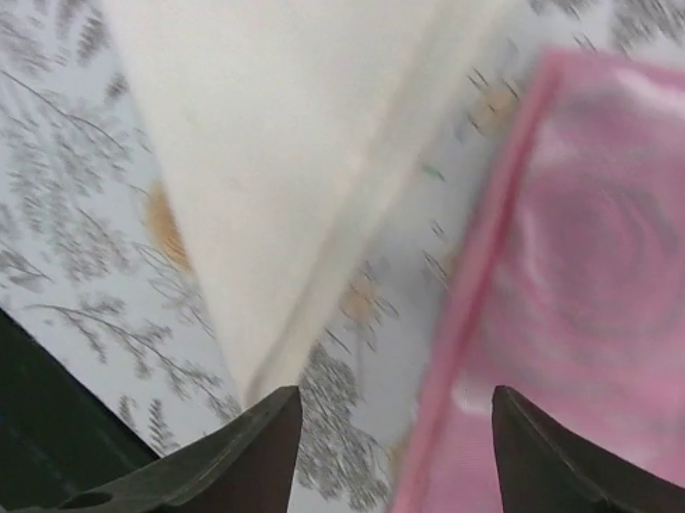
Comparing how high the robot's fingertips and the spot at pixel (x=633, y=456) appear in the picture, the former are higher.
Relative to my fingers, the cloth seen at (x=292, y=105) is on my left.
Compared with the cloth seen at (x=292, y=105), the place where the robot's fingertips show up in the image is lower.
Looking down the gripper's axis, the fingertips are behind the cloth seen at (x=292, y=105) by 0.107 meters.
